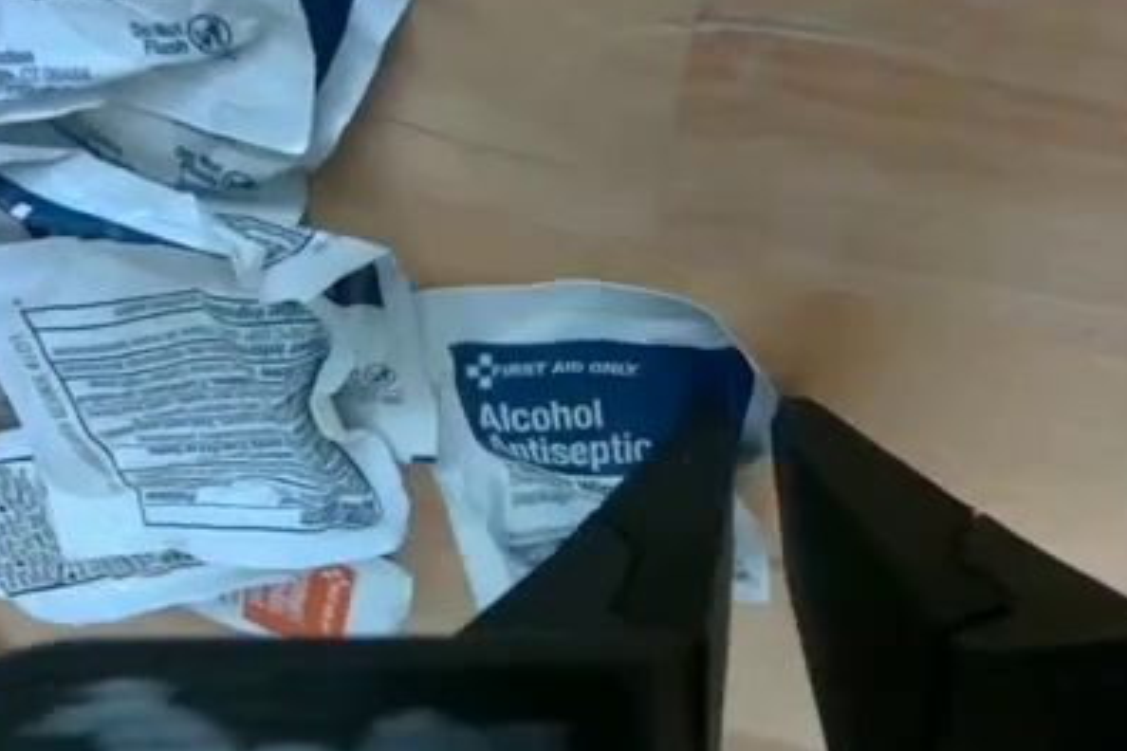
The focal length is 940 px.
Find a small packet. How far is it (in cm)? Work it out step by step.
Pixel: (573, 365)
Edge pixels: (440, 450), (768, 418)
Span in the image = sqrt((768 - 440)^2 + (450 - 418)^2) = 330 px
Actual span: about 3.9 cm
Distance from the camera = focal length * actual span / span in the image = 940 * 3.9 / 330 = 11.1 cm
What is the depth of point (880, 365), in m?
0.103
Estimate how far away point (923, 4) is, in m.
0.079
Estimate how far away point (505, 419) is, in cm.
10.7
